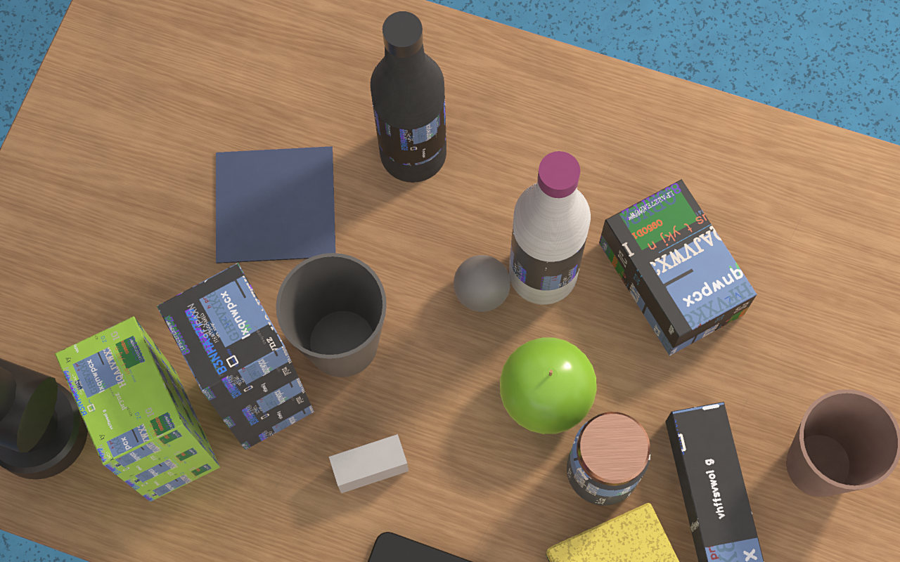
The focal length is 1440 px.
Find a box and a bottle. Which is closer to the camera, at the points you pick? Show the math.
Box: pixel (237, 356), depth ≈ 102.0 cm
Bottle: pixel (408, 102), depth ≈ 114.0 cm
Comparison: 102.0 < 114.0
Closer to the camera: box
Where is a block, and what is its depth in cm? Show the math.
Location: (369, 464)
Opposite edges: (335, 475), (403, 452)
Apparent size = √((403 − 335)² + (475 − 452)²) = 72 px
Physical size ≈ 5.8 cm
Depth = focal length × physical size / apparent size = 1440 × 5.8 / 72 = 116.0 cm
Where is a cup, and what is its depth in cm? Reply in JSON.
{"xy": [844, 445], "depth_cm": 119.8}
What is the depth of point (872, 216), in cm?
127.0
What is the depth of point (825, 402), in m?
1.123
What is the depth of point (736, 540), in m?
1.144
